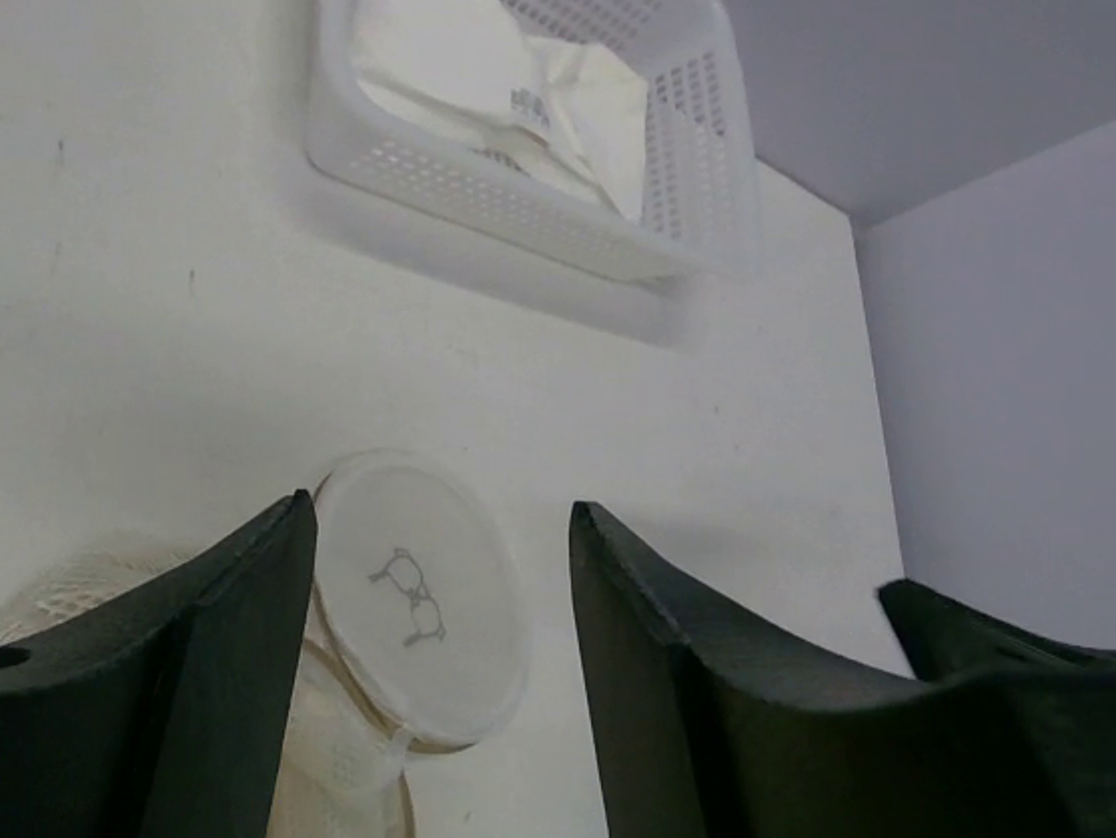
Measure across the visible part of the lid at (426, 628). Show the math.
Actual size ≈ 16.3 cm
Opposite edges: (382, 452), (456, 748)
Size in the image = √((456 − 382)² + (748 − 452)²) = 305 px
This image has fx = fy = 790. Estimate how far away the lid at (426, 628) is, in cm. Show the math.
Distance from the camera = focal length × actual size / size in the image = 790 × 16.3 / 305 = 42.2 cm
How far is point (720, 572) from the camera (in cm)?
61.3
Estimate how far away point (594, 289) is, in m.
0.600
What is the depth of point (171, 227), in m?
0.409
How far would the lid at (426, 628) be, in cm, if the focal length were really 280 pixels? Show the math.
Distance from the camera = focal length × actual size / size in the image = 280 × 16.3 / 305 = 15.0 cm
